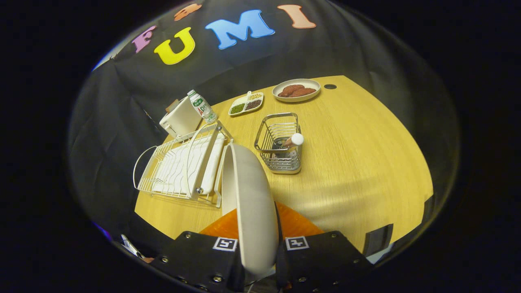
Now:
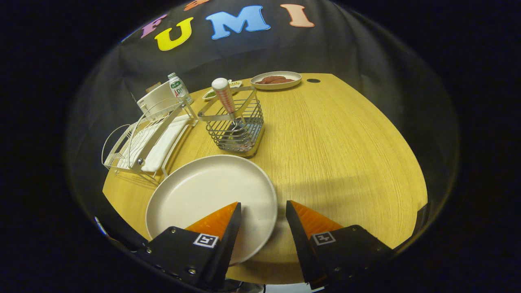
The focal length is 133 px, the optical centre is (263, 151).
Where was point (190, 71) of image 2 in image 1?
[204, 84]
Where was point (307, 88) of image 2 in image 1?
[327, 96]
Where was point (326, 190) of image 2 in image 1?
[357, 193]
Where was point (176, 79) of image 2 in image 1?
[197, 96]
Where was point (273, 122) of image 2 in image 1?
[308, 138]
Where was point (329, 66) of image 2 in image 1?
[338, 66]
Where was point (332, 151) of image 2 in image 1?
[359, 160]
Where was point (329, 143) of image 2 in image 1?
[356, 153]
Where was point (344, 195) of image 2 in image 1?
[369, 195]
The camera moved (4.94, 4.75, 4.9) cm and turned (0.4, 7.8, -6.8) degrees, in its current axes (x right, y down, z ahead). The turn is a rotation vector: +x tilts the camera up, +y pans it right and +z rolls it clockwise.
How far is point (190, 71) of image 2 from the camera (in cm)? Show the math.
In image 1: (204, 84)
Lens distortion: too large to triangulate
Depth by eye: about 56.9 cm
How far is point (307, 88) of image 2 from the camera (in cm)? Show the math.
In image 1: (327, 96)
Lens distortion: too large to triangulate
Depth by eye: about 38.2 cm
